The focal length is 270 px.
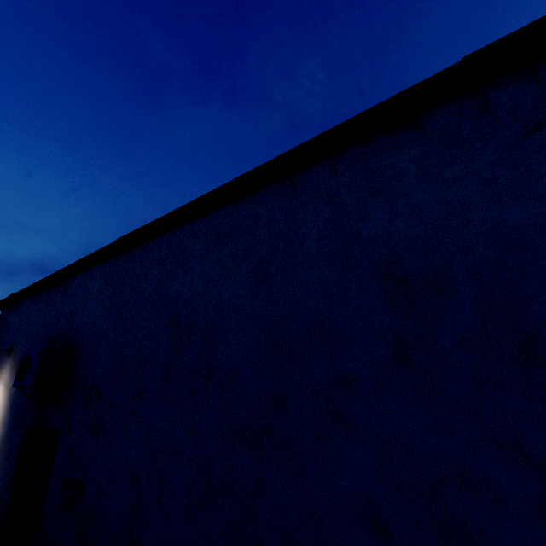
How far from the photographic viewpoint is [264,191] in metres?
3.18

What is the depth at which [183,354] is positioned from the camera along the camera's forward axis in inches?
121

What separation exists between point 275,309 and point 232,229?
1.21 metres

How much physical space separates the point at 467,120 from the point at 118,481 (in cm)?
485

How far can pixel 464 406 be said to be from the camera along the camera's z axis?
165 centimetres

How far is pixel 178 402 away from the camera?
9.48ft

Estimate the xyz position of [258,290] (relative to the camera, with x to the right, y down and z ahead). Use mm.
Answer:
(-143, 177, 2770)

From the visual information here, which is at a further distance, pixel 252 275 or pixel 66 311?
pixel 66 311

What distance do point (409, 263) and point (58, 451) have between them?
5.08 m

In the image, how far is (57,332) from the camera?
4996 millimetres

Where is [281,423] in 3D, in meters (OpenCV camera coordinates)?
(0.07, 1.22, 2.22)

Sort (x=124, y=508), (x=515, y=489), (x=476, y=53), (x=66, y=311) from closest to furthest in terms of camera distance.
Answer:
(x=515, y=489) → (x=476, y=53) → (x=124, y=508) → (x=66, y=311)

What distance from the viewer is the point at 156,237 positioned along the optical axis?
163 inches

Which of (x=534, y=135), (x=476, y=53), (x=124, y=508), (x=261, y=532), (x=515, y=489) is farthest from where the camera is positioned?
(x=124, y=508)

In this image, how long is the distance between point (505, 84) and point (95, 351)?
217 inches

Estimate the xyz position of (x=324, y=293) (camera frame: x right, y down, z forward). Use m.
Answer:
(0.45, 0.17, 2.37)

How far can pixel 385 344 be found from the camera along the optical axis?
1.99m

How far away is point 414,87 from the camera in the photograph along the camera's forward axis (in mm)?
2418

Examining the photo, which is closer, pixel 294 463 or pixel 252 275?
pixel 294 463

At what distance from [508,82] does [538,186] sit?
940 mm

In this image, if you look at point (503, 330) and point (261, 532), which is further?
point (261, 532)

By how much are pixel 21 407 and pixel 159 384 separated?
3.75 meters

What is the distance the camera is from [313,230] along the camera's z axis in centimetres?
263
